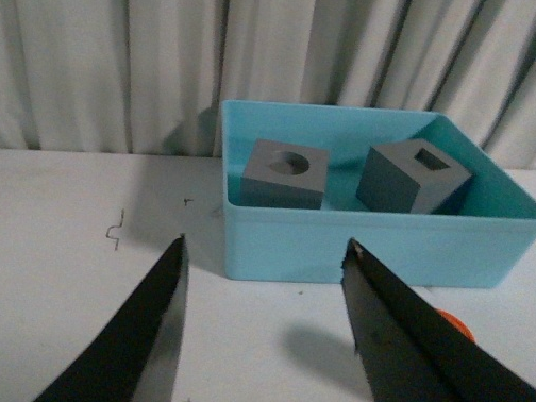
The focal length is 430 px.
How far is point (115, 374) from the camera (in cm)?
6.1
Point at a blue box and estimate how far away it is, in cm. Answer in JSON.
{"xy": [468, 248], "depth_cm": 41.1}
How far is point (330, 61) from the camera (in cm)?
57.4
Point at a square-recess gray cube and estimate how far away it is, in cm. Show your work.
Location: (286, 173)
Edge pixels: (243, 171), (326, 181)
Size in the image = sqrt((326 - 243)^2 + (181 - 171)^2) = 84 px
Actual size ≈ 8.7 cm
Distance from the camera = focal length * actual size / size in the image = 430 * 8.7 / 84 = 44.5 cm
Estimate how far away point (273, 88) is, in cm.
57.4
